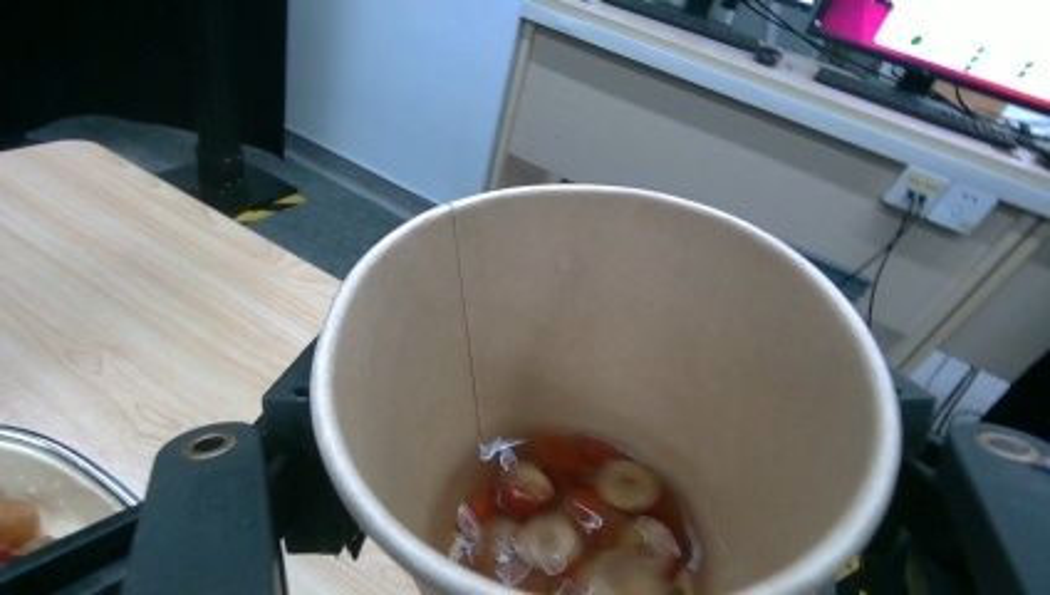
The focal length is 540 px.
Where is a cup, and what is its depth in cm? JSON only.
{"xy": [595, 360], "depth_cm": 12.7}
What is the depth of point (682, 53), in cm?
121.8
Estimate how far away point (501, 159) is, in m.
1.556
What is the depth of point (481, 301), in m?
0.109
